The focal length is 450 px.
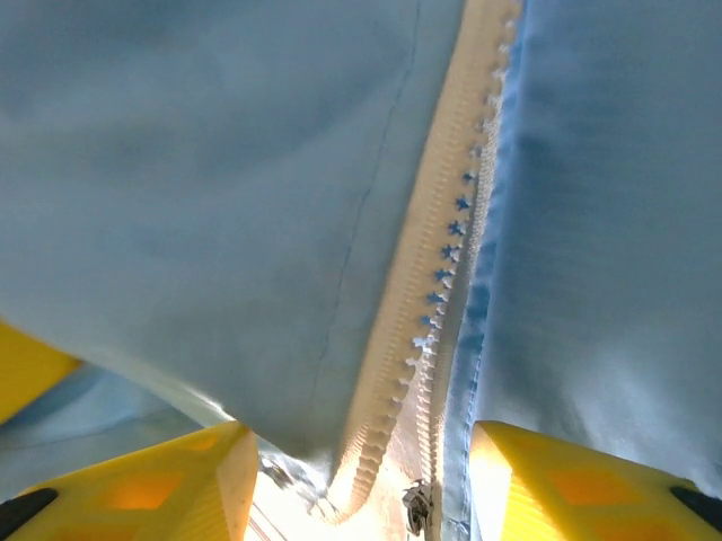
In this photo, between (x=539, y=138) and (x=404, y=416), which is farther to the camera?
(x=404, y=416)

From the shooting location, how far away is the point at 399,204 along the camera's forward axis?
88mm

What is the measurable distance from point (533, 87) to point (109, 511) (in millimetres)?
100

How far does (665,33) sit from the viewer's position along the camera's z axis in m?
0.069

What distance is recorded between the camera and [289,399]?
93mm

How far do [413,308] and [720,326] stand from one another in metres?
0.051

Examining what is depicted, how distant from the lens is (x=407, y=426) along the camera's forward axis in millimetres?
140

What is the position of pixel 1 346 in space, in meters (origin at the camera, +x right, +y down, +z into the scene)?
(-0.070, 0.014, 0.085)

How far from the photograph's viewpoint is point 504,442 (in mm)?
78

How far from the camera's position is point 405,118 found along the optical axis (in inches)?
3.44

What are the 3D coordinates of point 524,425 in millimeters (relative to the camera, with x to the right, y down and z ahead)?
(38, 35, 103)

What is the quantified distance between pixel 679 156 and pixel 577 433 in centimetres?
5.7

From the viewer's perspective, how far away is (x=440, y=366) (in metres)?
0.120

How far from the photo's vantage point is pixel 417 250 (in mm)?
89

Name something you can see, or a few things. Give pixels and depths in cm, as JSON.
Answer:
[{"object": "small slider", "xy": [419, 504], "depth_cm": 14.0}, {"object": "pale zipper strip", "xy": [434, 282], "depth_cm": 8.9}]

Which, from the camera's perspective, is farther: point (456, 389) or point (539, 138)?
point (456, 389)

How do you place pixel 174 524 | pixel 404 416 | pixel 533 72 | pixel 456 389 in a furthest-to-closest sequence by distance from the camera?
pixel 404 416 → pixel 456 389 → pixel 533 72 → pixel 174 524

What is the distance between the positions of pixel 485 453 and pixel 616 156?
59 mm
